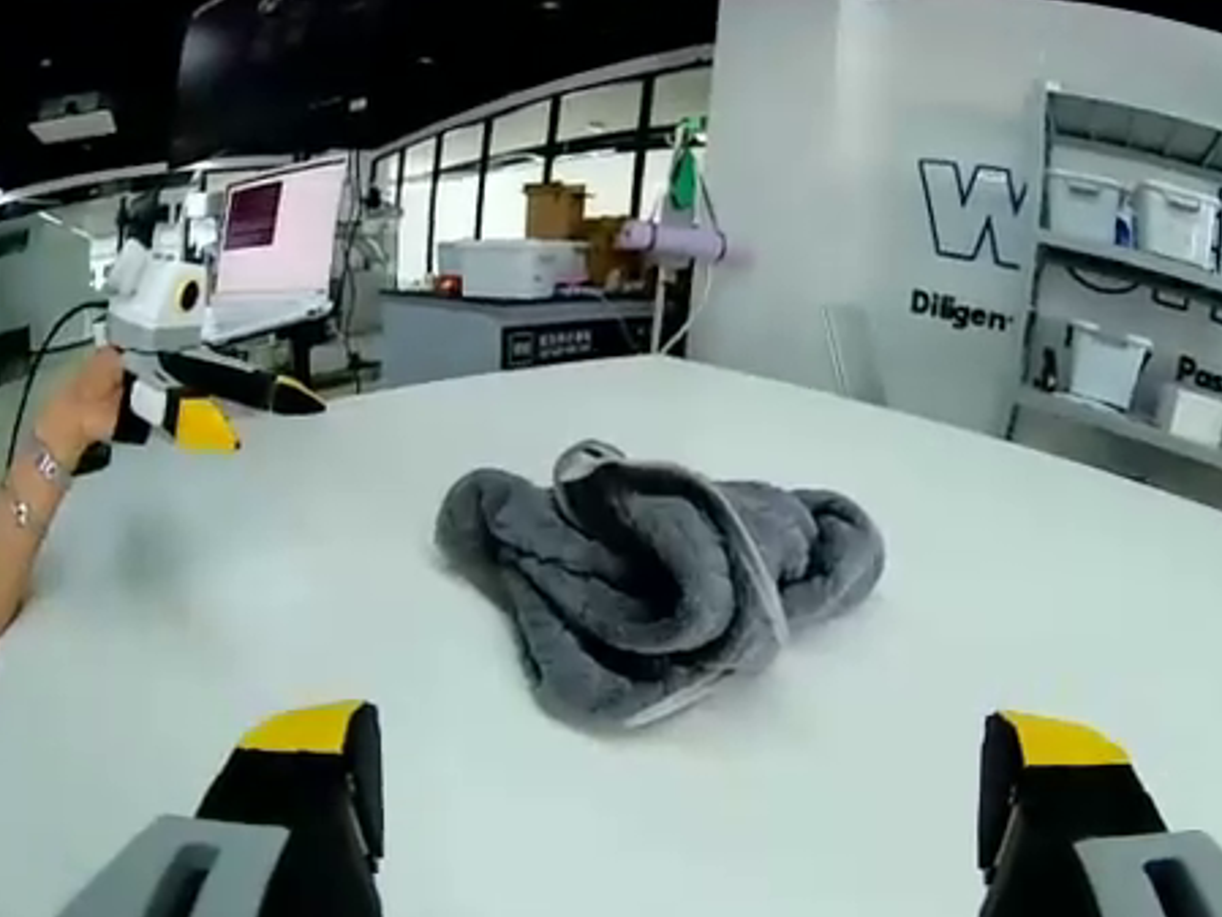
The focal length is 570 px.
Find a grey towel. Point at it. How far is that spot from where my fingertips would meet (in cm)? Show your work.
Where the fingertips would meet: at (728, 673), depth ≈ 12.8 cm
Grey towel: at (654, 583), depth ≈ 29.5 cm
Forward = object depth - fingertip depth = 29.5 - 12.8 = 16.7 cm
Right of the fingertips ≈ -2.5 cm
Down from the fingertips ≈ 2.0 cm
Total distance = √(forward² + right² + down²) = √(16.7² + (-2.5)² + 2.0²) = 17.0 cm
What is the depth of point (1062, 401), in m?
1.701
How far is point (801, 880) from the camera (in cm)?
17.4
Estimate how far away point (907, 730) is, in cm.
26.0
